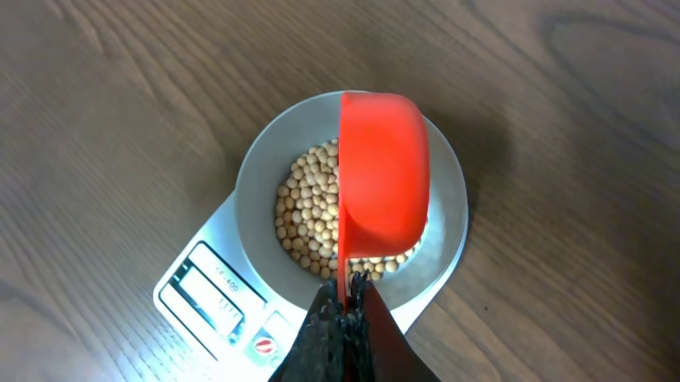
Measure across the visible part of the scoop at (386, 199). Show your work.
True size ≈ 2.5 cm
Edge pixels: (340, 199), (428, 200)
Size in the image = √((428 - 340)² + (200 - 199)²) = 88 px
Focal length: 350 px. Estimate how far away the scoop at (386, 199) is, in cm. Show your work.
Distance = focal length · true size / size in the image = 350 · 2.5 / 88 = 9.9 cm
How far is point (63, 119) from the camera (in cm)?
30.2
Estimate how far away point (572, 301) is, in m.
0.23
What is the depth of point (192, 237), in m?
0.27
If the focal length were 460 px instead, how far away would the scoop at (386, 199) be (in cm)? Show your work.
Distance = focal length · true size / size in the image = 460 · 2.5 / 88 = 13.1 cm
